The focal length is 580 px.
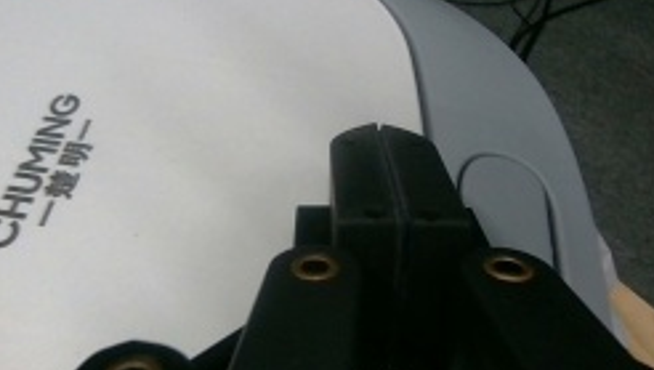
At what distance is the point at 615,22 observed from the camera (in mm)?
1425

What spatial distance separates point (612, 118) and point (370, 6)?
1.263 metres

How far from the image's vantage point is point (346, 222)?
7.8cm

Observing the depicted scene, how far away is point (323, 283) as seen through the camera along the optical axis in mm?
69

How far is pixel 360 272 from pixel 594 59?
1.456m

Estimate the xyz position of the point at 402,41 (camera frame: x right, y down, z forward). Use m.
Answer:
(0.020, -0.037, 0.149)

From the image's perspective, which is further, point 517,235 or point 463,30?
point 463,30

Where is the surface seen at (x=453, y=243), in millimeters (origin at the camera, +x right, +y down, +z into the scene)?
(17, 8, 79)

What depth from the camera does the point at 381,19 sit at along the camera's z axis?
0.503 feet

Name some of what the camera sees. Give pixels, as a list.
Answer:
- lid (62, 203)

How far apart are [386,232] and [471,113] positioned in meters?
0.068

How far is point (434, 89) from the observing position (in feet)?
0.458

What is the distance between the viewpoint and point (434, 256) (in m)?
0.079

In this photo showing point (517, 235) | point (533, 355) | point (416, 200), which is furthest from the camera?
point (517, 235)

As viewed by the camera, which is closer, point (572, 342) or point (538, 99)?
point (572, 342)

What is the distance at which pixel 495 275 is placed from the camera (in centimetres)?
7.2

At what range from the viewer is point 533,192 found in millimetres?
126

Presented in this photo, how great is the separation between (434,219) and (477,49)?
8.8cm
